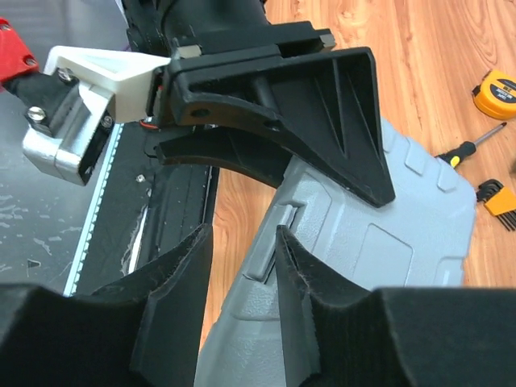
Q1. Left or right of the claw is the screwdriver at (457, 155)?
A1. Right

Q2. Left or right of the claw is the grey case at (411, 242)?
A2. Right

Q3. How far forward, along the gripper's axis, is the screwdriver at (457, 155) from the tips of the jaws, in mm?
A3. 183 millimeters

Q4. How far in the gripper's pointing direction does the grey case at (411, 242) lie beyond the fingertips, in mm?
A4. 8 millimeters

